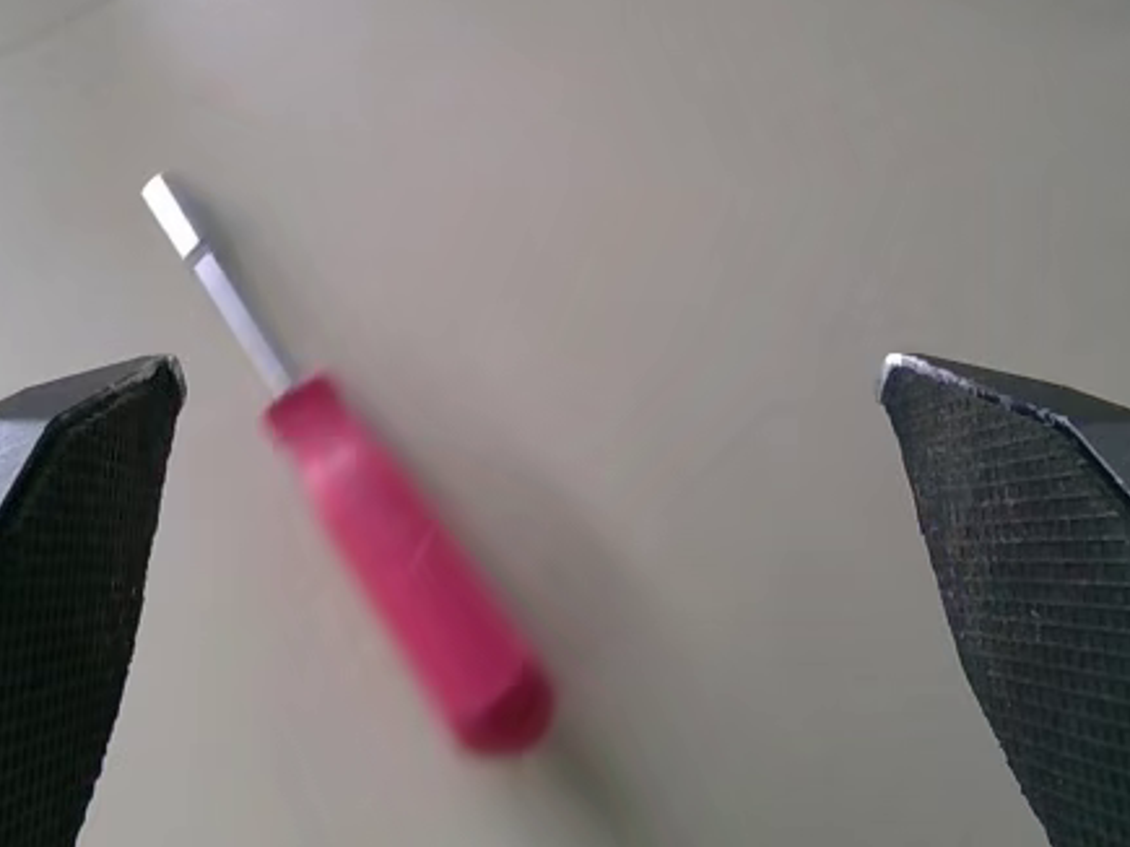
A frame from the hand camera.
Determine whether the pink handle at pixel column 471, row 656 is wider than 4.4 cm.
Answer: No.
